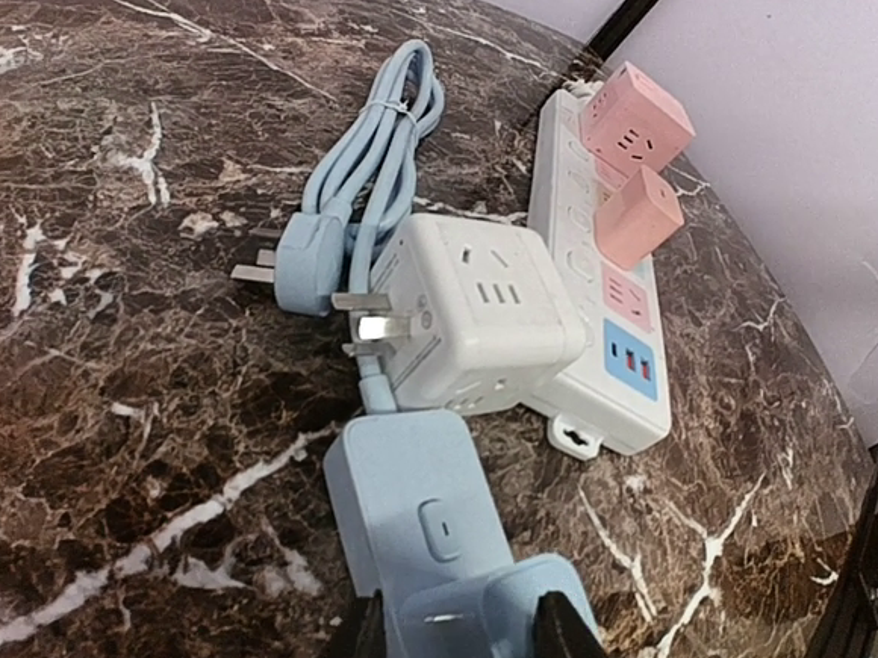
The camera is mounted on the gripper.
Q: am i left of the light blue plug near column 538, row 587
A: yes
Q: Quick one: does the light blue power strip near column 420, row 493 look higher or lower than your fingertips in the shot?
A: higher
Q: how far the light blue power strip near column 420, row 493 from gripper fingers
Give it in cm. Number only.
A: 4.5
